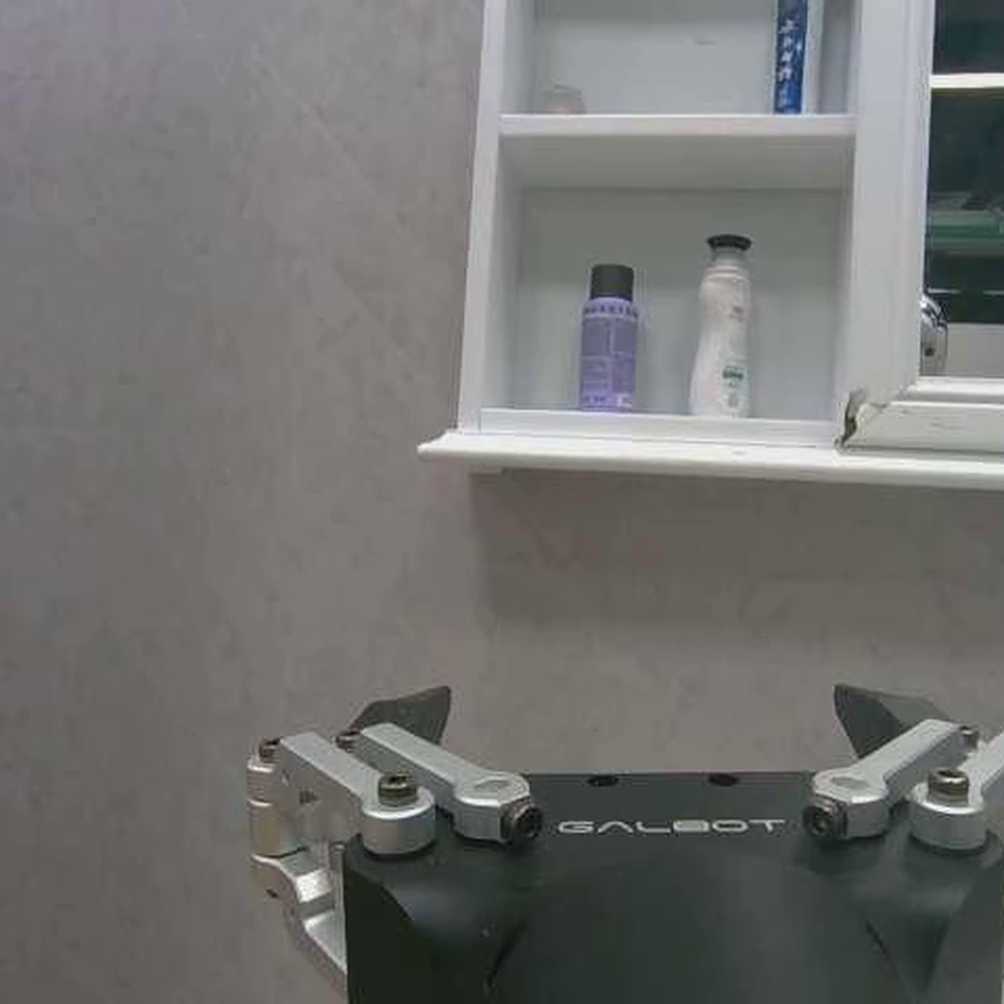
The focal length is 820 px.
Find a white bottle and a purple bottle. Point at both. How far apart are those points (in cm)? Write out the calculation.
White bottle: at (720, 381), depth ≈ 61.8 cm
Purple bottle: at (609, 333), depth ≈ 62.4 cm
Offset in the image plane ≈ 9.2 cm
Depth offset = 62.4 - 61.8 = 0.6 cm
Total distance = √(offset in the image plane² + depth offset²) = √(9.2² + 0.6²) = 9.2 cm
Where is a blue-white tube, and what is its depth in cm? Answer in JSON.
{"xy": [804, 32], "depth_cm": 63.3}
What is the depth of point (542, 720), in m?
0.689
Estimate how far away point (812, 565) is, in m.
0.663
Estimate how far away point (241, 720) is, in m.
0.726
